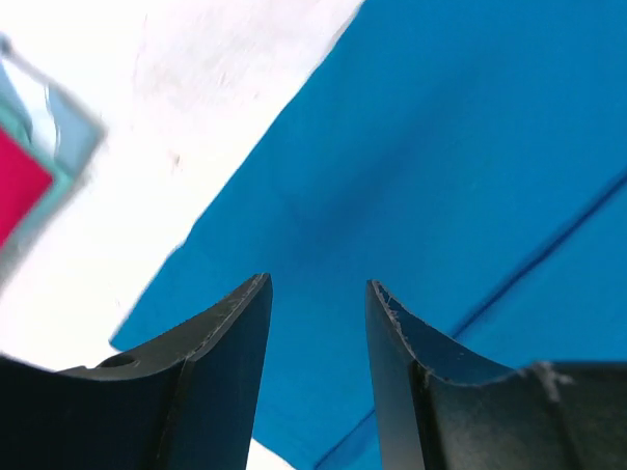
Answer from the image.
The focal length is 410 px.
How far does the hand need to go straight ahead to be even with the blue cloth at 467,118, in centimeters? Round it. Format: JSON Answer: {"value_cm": 15}
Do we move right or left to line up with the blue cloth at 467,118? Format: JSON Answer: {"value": "right"}
